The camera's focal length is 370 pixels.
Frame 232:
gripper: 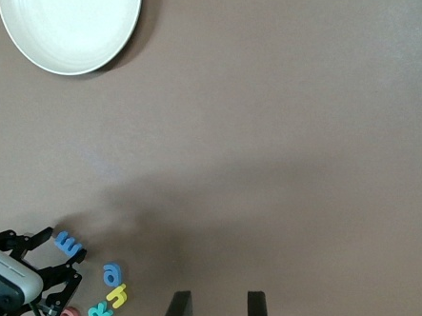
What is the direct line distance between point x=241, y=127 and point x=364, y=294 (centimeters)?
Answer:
24.9 cm
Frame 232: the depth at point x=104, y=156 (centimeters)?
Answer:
50.7 cm
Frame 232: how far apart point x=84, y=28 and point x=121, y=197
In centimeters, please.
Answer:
22.1 cm
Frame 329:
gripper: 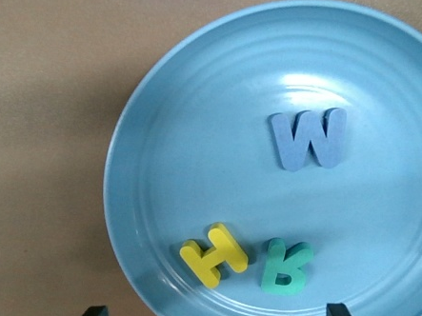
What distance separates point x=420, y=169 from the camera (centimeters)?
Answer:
19.0 cm
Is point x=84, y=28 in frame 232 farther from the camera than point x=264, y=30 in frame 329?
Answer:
Yes
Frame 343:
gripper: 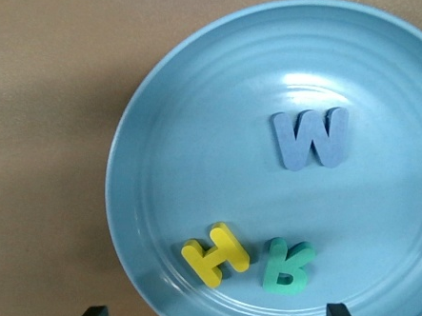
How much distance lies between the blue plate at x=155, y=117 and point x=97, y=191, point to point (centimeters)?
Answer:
6.0 cm
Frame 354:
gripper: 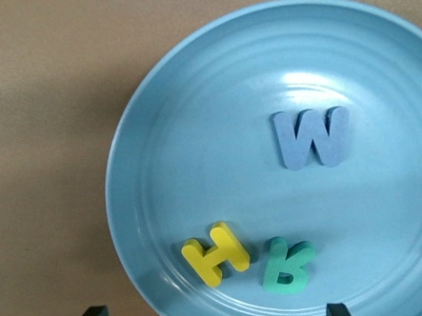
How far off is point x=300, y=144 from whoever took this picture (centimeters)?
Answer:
19.0 cm
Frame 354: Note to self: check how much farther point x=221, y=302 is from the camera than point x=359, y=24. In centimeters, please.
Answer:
4.9 cm
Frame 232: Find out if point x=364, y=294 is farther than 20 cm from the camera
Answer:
Yes
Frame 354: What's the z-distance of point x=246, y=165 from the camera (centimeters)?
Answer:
20.1 cm
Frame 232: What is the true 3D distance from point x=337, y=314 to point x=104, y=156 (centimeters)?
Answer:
36.4 cm
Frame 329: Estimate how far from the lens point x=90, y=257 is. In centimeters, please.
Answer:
22.6 cm
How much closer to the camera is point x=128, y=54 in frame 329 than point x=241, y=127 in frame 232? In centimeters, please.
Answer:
24.5 cm
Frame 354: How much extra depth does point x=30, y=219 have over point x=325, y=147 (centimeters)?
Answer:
3.4 cm
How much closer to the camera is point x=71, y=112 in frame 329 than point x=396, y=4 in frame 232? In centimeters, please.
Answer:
16.5 cm
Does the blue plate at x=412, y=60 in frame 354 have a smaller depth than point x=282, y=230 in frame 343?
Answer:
Yes
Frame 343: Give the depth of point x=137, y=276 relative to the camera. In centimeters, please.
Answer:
20.1 cm
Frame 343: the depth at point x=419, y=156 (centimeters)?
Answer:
18.9 cm
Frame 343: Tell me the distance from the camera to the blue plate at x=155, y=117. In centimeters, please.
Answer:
18.9 cm
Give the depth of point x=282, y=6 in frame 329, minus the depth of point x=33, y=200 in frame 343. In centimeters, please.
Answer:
-6.0 cm
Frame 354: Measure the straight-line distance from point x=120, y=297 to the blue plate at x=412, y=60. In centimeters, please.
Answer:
21.2 cm
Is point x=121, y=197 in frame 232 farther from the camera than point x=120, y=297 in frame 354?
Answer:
Yes
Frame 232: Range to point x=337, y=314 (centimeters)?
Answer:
43.4 cm
